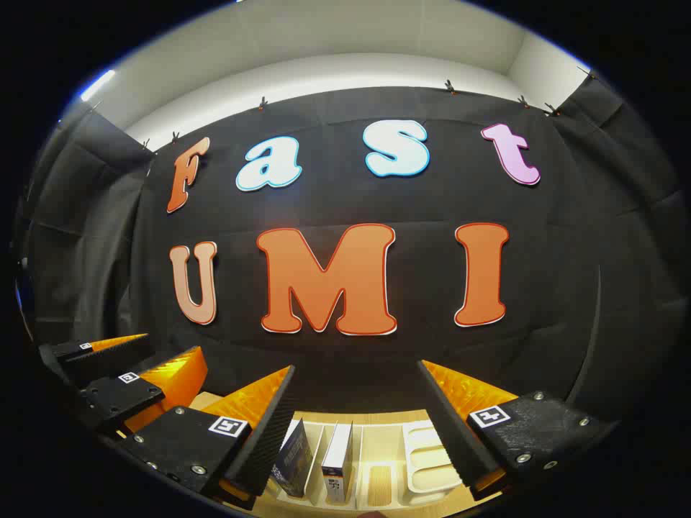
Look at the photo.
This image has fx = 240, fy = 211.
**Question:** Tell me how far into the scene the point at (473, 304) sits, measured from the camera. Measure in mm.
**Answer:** Approximately 505 mm

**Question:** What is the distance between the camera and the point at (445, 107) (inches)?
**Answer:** Approximately 21.7 in

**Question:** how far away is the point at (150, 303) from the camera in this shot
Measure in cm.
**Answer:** Approximately 70.0 cm

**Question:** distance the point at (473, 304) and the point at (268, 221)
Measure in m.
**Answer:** Approximately 0.587 m

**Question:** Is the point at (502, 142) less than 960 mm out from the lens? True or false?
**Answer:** True

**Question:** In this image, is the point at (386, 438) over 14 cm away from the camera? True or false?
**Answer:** True

